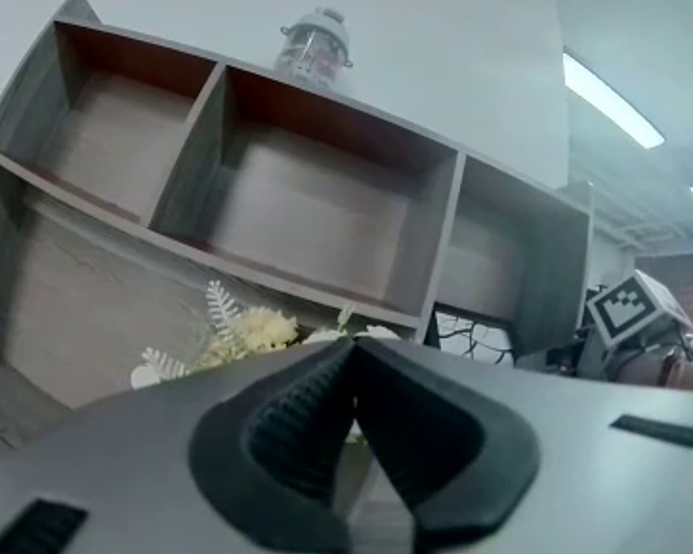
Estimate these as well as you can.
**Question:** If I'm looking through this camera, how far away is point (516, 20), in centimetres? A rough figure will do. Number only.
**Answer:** 47

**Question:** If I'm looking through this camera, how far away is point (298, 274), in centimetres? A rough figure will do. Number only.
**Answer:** 42

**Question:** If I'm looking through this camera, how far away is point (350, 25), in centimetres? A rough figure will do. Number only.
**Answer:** 40

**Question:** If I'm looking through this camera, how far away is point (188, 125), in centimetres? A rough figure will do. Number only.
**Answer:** 25

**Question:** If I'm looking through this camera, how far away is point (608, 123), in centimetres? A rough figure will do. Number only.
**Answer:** 178

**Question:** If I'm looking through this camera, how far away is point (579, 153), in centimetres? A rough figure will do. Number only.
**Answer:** 235

